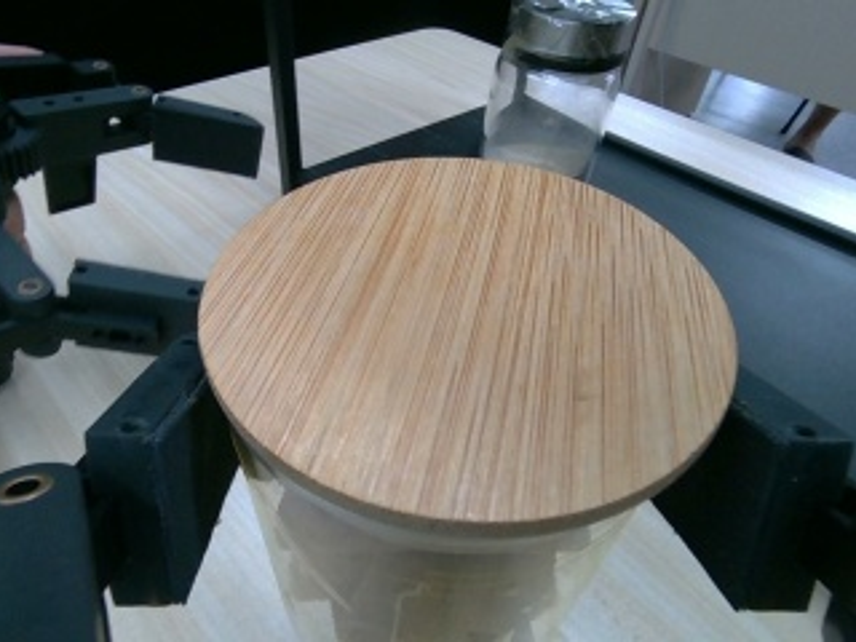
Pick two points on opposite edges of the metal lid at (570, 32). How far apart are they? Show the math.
Real span ≈ 5.3 cm
Edges: (512, 32), (632, 32)
Apparent span = 632 - 512 = 120 px
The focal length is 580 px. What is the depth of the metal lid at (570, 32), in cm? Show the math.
Depth = focal length × real span / apparent span = 580 × 5.3 / 120 = 25.6 cm
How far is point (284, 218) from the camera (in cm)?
9.2
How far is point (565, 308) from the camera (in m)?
0.08
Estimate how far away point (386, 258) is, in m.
0.09
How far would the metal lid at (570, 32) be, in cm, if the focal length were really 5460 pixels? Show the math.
Depth = focal length × real span / apparent span = 5460 × 5.3 / 120 = 241.2 cm
